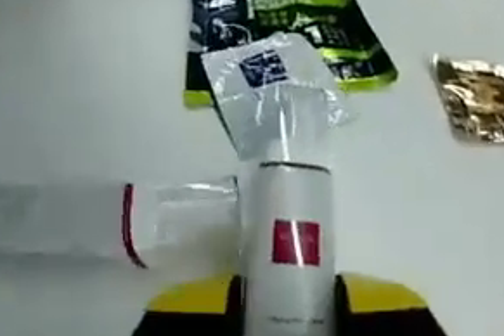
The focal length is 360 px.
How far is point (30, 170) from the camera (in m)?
0.150
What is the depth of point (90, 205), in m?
0.114
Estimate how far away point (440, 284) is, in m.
0.128
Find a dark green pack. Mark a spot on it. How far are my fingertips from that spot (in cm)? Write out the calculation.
Where the fingertips would meet: at (320, 263), depth ≈ 12.8 cm
Dark green pack: at (284, 14), depth ≈ 23.3 cm
Forward = object depth − fingertip depth = 23.3 − 12.8 = 10.5 cm
Right of the fingertips ≈ -1.5 cm
Down from the fingertips ≈ -12.1 cm
Total distance = √(forward² + right² + down²) = √(10.5² + (-1.5)² + (-12.1)²) = 16.1 cm
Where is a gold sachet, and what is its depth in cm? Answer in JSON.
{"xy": [487, 101], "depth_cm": 19.6}
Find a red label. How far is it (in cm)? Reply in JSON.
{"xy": [295, 241], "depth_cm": 11.0}
